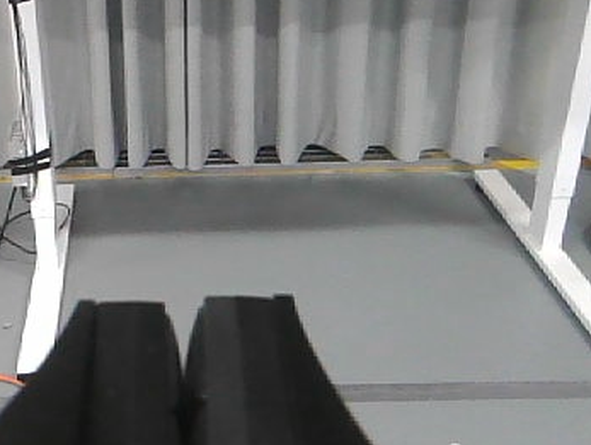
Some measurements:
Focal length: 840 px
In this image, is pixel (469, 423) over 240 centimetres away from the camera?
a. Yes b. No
b. No
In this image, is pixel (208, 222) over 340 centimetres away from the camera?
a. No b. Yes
a. No
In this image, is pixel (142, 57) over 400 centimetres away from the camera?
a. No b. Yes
a. No
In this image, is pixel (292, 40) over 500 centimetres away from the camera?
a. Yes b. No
b. No
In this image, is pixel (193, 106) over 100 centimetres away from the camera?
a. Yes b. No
a. Yes
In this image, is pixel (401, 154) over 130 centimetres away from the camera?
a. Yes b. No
a. Yes
